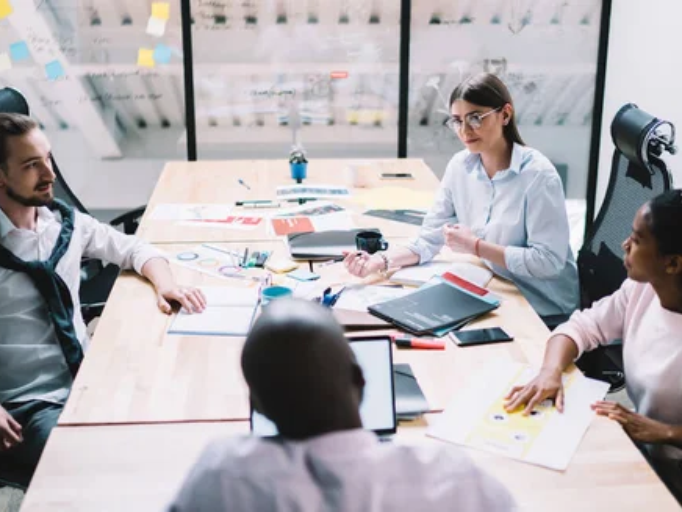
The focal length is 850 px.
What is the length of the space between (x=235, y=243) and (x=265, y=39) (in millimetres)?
2033

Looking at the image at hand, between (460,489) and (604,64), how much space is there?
4076mm

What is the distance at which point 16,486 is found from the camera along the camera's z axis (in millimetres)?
1872

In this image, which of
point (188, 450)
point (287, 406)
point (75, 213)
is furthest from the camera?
point (75, 213)

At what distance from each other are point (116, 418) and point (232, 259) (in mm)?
979

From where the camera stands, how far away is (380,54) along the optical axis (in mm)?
4442

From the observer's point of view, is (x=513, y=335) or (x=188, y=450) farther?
(x=513, y=335)

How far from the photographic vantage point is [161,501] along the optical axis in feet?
4.29

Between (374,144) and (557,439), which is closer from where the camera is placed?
(557,439)

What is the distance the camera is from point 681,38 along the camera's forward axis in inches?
148

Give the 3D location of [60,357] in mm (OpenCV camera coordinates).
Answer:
(-686, 249, 2067)

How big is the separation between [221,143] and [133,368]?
2.86 m

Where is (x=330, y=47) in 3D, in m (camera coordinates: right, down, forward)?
(-0.05, -1.09, 4.43)

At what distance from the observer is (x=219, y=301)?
7.05 feet

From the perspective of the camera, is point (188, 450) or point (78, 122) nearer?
point (188, 450)

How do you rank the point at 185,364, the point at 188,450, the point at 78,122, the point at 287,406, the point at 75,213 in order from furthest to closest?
the point at 78,122 → the point at 75,213 → the point at 185,364 → the point at 188,450 → the point at 287,406

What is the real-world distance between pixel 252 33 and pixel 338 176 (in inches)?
46.7

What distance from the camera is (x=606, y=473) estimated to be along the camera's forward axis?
4.56 feet

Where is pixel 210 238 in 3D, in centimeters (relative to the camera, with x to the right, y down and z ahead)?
(-42, -6, 272)

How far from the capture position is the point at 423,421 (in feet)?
5.12

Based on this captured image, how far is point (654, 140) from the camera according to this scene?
2343 mm

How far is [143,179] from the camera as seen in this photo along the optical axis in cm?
452

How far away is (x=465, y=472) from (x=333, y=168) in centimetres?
294
